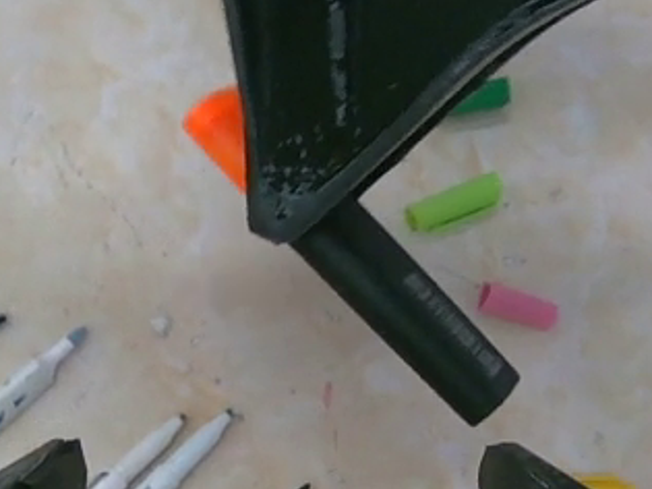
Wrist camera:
In camera coordinates, point (176, 75) has a depth of 337 millimetres.
Point (408, 351) has a depth from the camera of 196 millimetres.
From the lens, point (121, 419) is about 283 millimetres away.
The estimated depth of point (222, 133) from the camera is 203 millimetres.
Along the camera's viewing axis, point (150, 104) is 329 millimetres out.
Measured point to point, point (388, 262) and point (222, 133) are 51 millimetres apart.
The camera's distance to point (638, 276) comes out to 350 millimetres.
By my estimate, point (388, 262) is 199 millimetres from the camera.
